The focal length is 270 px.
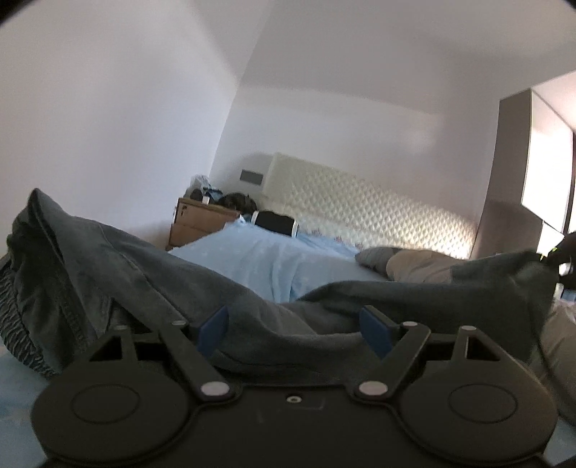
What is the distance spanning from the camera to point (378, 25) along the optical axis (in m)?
1.67

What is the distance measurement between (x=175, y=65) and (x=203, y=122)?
22.51 inches

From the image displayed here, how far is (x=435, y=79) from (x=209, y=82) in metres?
1.76

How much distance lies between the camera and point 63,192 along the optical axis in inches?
25.04

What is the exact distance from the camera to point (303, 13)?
5.559 ft

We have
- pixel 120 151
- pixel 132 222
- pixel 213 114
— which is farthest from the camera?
pixel 213 114

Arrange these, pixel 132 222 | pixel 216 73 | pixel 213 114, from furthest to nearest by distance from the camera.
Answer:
pixel 213 114, pixel 216 73, pixel 132 222

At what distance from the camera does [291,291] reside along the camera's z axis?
631mm

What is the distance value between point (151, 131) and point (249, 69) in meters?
1.21

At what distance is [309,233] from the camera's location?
1.84 metres

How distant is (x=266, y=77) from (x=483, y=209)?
203.8 cm

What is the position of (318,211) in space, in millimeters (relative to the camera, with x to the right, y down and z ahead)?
(174, -229, 1830)

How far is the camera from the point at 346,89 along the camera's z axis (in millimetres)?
1793

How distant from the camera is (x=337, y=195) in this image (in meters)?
1.81

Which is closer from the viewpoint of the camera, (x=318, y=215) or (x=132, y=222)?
(x=132, y=222)

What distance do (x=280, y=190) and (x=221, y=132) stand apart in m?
0.67

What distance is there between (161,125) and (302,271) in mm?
971

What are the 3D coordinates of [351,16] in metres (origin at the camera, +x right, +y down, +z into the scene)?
(0.506, -1.970, 1.669)

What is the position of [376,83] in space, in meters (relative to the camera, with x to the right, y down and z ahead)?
(0.647, -1.253, 1.767)

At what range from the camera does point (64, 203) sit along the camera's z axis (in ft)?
2.15

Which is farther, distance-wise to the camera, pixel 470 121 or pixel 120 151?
pixel 470 121

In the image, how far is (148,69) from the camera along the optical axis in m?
0.81

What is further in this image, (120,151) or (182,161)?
(182,161)
